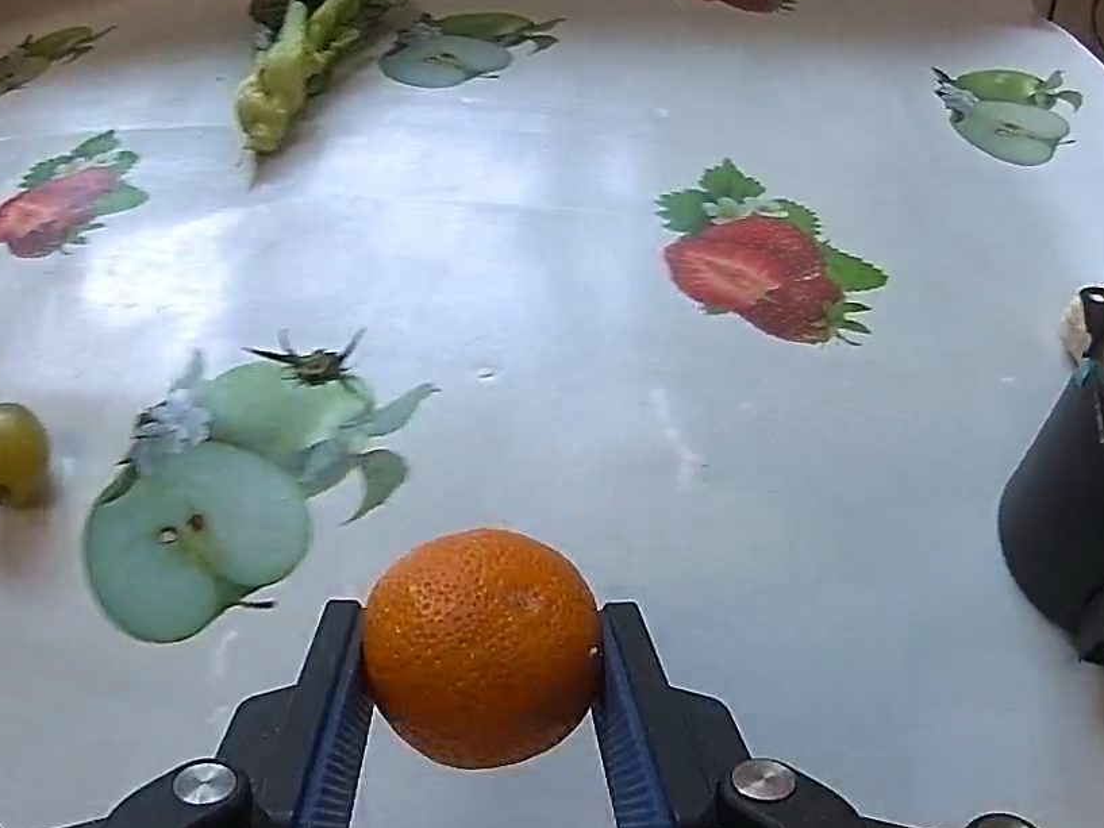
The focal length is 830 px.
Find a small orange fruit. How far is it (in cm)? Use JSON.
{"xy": [480, 630], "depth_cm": 10.7}
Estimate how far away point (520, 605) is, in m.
0.109
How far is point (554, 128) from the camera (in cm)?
31.1
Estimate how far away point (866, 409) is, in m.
0.211
